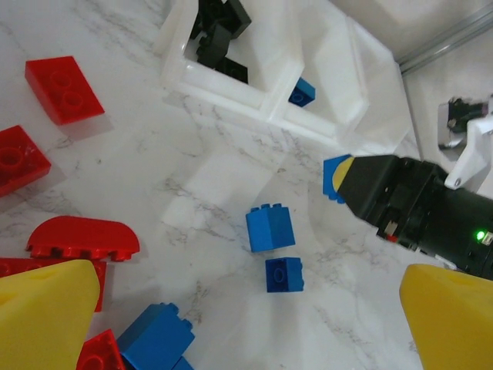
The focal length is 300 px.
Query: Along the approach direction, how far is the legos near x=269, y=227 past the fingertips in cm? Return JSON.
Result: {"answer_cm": 16}
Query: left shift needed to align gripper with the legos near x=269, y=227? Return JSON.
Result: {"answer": false}
